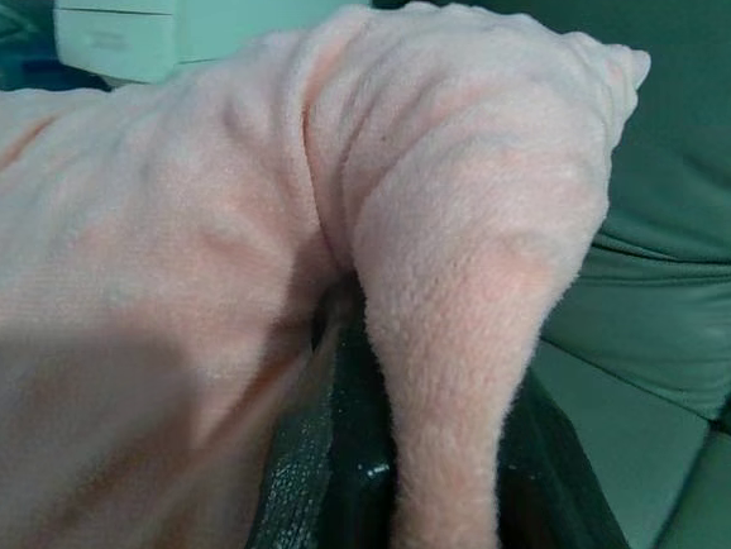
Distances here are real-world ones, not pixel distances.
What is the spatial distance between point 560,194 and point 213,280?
0.062m

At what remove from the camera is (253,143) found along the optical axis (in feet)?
0.338

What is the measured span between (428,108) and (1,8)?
133.1cm

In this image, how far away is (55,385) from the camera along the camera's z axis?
0.303 ft

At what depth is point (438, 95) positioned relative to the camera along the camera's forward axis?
8.4 cm

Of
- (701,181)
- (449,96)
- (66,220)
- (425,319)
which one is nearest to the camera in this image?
(425,319)

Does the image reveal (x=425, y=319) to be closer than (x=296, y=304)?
Yes

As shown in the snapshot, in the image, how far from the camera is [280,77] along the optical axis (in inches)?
4.38

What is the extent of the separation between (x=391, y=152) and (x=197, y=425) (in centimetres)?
5.7

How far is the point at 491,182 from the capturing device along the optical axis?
6.6 cm

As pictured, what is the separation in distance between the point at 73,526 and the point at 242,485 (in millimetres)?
28

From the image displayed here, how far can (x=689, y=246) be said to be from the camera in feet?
1.964

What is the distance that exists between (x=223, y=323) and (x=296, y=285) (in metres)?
0.015

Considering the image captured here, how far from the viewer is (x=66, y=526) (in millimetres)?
85

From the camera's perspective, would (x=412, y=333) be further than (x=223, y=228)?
No

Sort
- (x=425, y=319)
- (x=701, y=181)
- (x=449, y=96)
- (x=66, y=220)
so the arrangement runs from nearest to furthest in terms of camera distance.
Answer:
1. (x=425, y=319)
2. (x=449, y=96)
3. (x=66, y=220)
4. (x=701, y=181)

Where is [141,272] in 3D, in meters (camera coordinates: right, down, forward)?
(-0.041, 0.000, 0.095)

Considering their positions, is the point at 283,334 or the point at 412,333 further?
the point at 283,334

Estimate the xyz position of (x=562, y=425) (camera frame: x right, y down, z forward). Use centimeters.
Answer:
(2.3, 1.8, 6.2)

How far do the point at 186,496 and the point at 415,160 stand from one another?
65 mm

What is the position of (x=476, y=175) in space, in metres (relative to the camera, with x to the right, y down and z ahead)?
(0.014, -0.013, 0.067)

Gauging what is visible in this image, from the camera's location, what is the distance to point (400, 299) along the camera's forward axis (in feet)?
0.205

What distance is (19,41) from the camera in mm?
864
